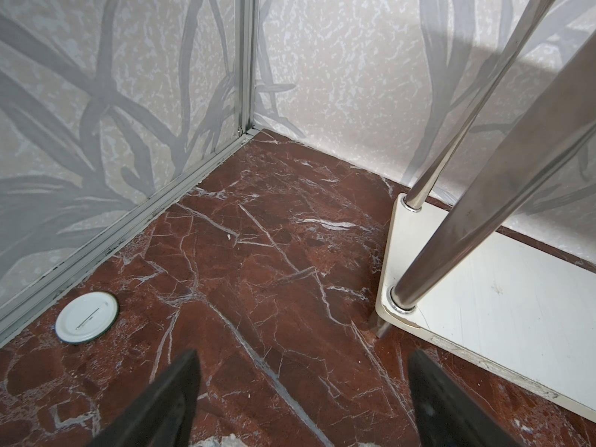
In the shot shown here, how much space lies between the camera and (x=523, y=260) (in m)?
0.325

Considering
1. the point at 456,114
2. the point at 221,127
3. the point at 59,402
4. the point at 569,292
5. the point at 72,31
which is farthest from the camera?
the point at 221,127

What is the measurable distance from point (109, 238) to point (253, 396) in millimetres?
281

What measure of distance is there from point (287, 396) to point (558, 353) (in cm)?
27.4

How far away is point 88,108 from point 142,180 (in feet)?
0.401

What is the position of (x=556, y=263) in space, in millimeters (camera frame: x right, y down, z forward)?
(358, 52, 335)

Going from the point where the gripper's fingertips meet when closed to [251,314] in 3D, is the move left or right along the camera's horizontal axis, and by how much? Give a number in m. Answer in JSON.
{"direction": "left", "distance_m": 0.055}

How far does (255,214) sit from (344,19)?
13.68 inches

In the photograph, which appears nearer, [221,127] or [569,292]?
[569,292]

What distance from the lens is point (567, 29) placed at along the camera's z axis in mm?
336

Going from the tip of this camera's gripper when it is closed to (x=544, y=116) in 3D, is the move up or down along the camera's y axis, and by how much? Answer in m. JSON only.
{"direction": "up", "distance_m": 0.102}

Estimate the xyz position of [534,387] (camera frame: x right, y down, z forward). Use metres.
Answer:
(0.220, 0.142, 0.226)

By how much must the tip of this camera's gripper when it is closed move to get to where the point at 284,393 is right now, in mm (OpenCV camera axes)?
(-16, 101, 144)

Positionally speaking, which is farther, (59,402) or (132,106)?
(132,106)

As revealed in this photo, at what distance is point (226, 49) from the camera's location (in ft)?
1.534

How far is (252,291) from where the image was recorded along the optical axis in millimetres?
301

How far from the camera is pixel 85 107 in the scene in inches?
11.60

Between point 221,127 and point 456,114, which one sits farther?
point 221,127

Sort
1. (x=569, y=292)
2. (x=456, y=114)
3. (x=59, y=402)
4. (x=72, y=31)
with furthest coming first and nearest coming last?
1. (x=456, y=114)
2. (x=569, y=292)
3. (x=72, y=31)
4. (x=59, y=402)

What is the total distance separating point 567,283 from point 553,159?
305 mm

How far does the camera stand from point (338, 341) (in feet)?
0.920

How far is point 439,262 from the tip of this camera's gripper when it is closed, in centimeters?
15.2

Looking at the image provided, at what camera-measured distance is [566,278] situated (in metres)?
0.317

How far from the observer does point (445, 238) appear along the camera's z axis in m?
0.190

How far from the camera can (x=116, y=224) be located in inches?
15.16

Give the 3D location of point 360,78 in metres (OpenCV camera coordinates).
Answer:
(0.118, -0.256, 0.467)

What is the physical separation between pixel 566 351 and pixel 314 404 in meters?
0.262
